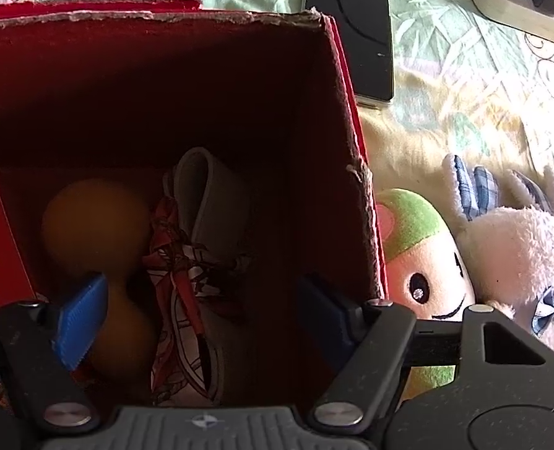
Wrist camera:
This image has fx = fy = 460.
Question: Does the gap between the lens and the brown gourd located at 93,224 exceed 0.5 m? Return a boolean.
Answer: false

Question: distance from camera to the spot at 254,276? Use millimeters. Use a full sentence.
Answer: The spot at 254,276 appears at a camera distance of 251 mm.

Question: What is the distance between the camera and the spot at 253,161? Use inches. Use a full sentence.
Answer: The spot at 253,161 lies at roughly 10.4 in from the camera.

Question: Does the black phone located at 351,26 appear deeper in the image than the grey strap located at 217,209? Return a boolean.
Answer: true

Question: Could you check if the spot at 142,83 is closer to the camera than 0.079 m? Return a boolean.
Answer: false

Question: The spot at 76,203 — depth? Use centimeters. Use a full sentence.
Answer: In this image, the depth of the spot at 76,203 is roughly 20.0 cm.

